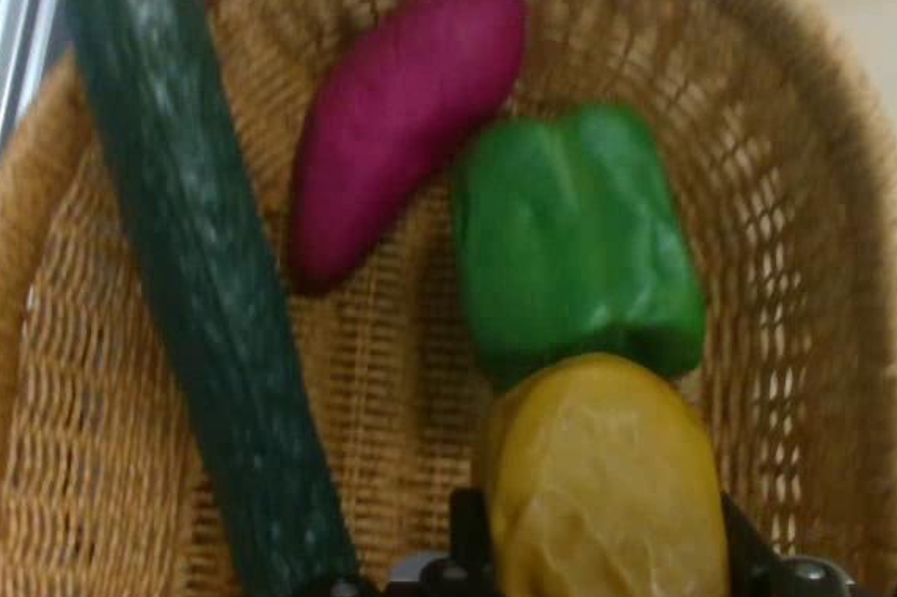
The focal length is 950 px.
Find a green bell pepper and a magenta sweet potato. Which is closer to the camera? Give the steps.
Green bell pepper: pixel (572, 244), depth ≈ 24.8 cm
Magenta sweet potato: pixel (399, 126), depth ≈ 29.1 cm
Comparison: 24.8 < 29.1
Closer: green bell pepper
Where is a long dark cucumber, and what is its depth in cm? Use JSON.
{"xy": [203, 303], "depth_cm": 24.4}
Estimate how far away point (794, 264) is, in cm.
27.5
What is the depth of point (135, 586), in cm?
31.3
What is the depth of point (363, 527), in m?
0.315
